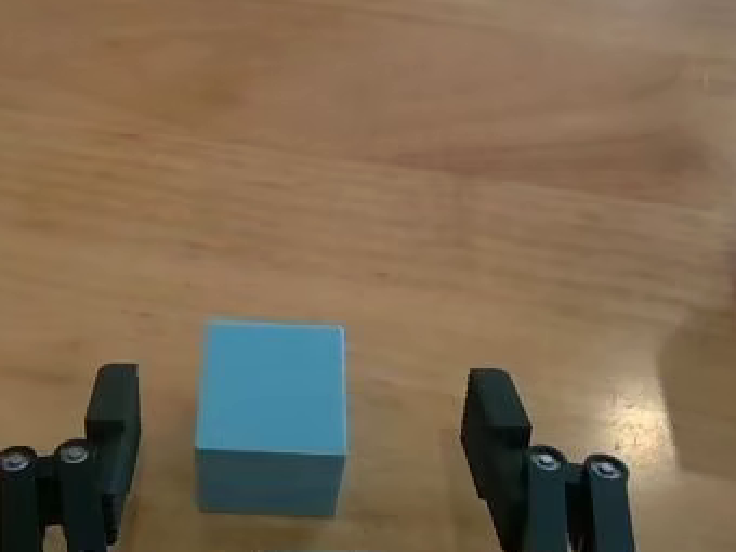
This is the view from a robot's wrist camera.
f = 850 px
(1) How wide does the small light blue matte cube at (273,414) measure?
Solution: The small light blue matte cube at (273,414): about 3.0 centimetres.
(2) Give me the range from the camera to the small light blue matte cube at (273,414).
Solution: About 16.9 centimetres from the camera.
